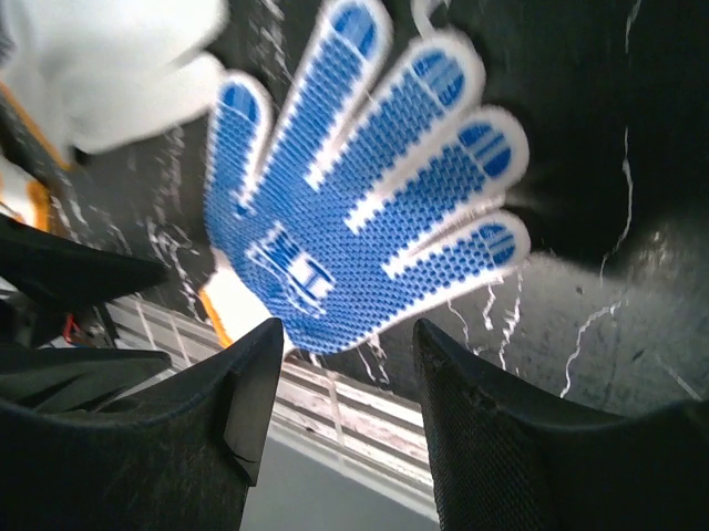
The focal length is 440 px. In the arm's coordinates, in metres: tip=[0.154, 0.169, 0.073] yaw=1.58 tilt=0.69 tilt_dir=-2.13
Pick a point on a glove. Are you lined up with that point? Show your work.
Glove: at (348, 231)
Going straight down, the gripper lands at: (418, 266)
Gap right in the picture: about -0.038 m
Gap up in the picture: about 0.006 m
Picture right, in the arm's axes = (cos(yaw), sin(yaw)) = (cos(1.58), sin(1.58)) = (-0.009, 1.000)
Picture up, in the arm's axes = (-sin(yaw), cos(yaw)) = (-1.000, -0.009)
Move = gap right * picture right + gap up * picture up = -0.038 * (-0.009, 1.000) + 0.006 * (-1.000, -0.009) = (-0.006, -0.038) m
Target = tip + move = (0.154, 0.169) + (-0.006, -0.038) = (0.148, 0.131) m
Distance to move = sqrt((-0.006)^2 + (-0.038)^2) = 0.038 m
Lined up (within 0.02 m)? 0.038 >= 0.02, so no
